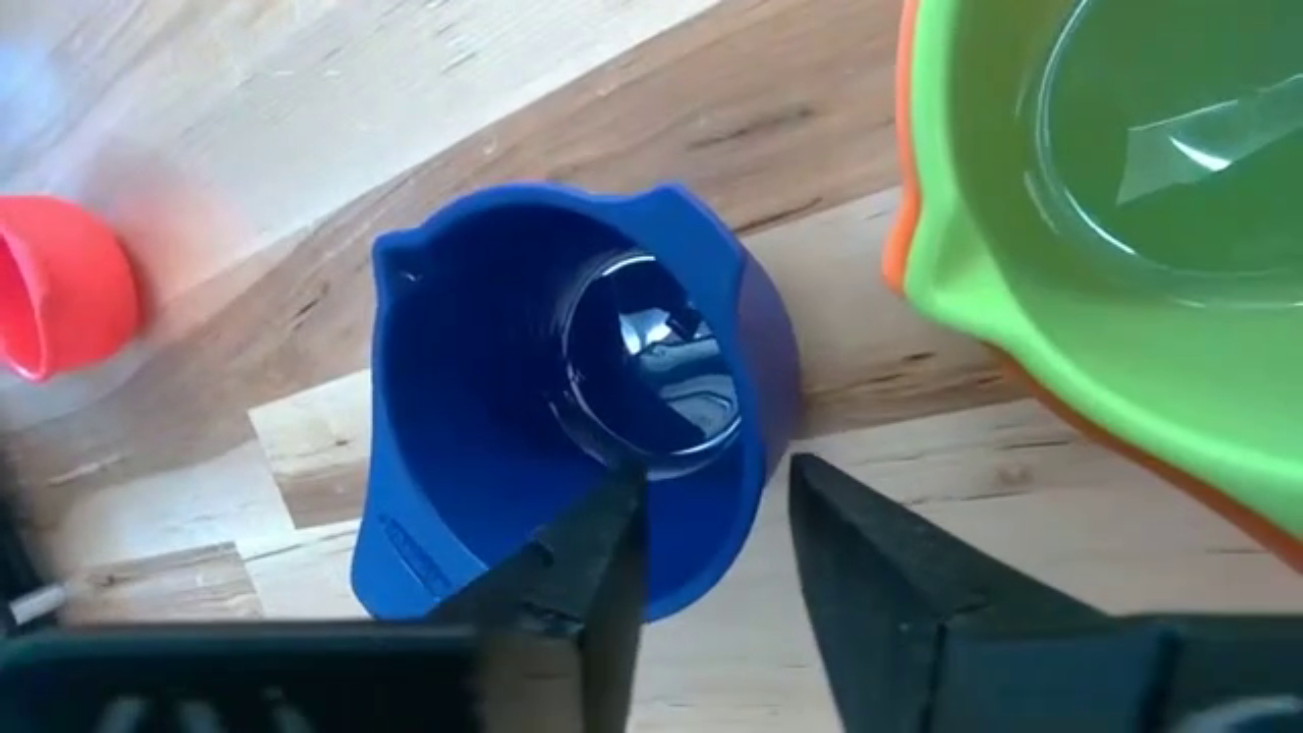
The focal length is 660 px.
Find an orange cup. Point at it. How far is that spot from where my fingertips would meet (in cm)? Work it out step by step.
Where the fingertips would meet: pixel (730, 484), depth ≈ 10.9 cm
Orange cup: pixel (70, 302), depth ≈ 20.5 cm
Forward = object depth - fingertip depth = 20.5 - 10.9 = 9.6 cm
Right of the fingertips ≈ -19.7 cm
Down from the fingertips ≈ -4.0 cm
Distance = √(forward² + right² + down²) = √(9.6² + (-19.7)² + (-4.0)²) = 22.3 cm
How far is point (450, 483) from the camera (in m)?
0.129
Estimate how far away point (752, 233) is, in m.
0.135
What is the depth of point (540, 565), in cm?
6.7
